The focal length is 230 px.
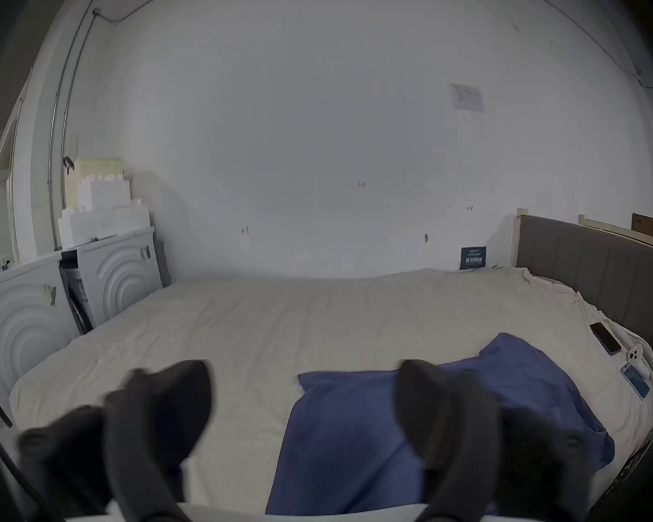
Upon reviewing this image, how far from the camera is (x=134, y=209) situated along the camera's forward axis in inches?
39.75

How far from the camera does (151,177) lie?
1152 millimetres

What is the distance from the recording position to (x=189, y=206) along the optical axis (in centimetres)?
119.2

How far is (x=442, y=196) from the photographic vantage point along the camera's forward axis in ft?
3.604

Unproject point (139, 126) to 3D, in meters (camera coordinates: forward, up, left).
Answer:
(1.054, 0.952, 1.278)

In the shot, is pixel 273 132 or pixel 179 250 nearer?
pixel 273 132

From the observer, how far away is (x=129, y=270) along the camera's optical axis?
922 millimetres

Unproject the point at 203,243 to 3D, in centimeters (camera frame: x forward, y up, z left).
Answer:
(124.7, 10.5, 73.9)

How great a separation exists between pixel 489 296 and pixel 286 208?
1035 millimetres

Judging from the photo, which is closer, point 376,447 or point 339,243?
point 376,447

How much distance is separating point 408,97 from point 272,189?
2.910ft

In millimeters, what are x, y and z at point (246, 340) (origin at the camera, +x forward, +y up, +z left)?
(624, -238, 231)

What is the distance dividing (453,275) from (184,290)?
1.372 metres

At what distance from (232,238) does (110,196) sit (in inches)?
29.89

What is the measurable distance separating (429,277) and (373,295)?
0.355 meters

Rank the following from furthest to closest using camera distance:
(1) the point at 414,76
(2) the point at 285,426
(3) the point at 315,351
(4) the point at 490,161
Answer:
(4) the point at 490,161
(1) the point at 414,76
(3) the point at 315,351
(2) the point at 285,426

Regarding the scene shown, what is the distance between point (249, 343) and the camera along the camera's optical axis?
612 mm

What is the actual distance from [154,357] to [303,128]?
1.173m

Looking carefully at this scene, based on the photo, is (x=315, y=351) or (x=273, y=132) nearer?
(x=315, y=351)

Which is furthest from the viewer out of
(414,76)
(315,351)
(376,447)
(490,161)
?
(490,161)

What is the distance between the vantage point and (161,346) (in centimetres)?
55.2

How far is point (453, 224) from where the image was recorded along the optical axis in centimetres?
113.2

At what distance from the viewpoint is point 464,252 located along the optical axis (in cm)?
116.1
